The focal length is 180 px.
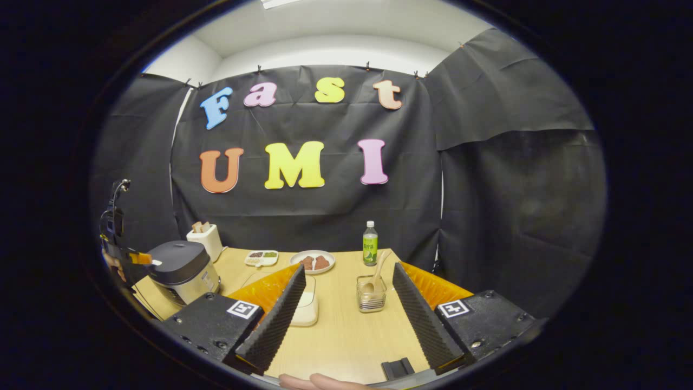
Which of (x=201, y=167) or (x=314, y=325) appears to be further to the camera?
(x=201, y=167)

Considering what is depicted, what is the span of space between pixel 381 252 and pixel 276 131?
3.162 feet

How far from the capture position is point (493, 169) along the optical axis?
0.598 meters

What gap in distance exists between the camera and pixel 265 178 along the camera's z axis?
0.916 metres

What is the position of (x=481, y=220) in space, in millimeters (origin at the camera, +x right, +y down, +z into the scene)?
(706, 129, 705)

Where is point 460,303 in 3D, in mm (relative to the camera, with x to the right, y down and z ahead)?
(61, 63, 61)

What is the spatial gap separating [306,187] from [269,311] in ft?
3.037

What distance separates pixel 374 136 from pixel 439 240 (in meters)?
0.891

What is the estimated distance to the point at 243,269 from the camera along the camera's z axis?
59.7cm

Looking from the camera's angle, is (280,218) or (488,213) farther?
(280,218)

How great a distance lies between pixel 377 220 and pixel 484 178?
0.676 meters

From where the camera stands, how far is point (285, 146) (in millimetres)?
931

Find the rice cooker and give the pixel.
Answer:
(181,271)

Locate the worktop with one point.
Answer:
(346,336)

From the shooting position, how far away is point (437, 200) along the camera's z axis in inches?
40.06

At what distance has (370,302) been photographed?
39.3 cm

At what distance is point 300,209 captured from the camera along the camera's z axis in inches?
37.83

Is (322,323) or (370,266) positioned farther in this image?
(370,266)

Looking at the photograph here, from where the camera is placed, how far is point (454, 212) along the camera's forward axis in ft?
2.988

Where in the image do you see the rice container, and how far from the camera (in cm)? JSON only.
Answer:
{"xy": [304, 313], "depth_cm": 34.2}

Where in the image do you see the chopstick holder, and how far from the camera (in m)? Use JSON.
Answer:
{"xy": [371, 295], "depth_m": 0.399}
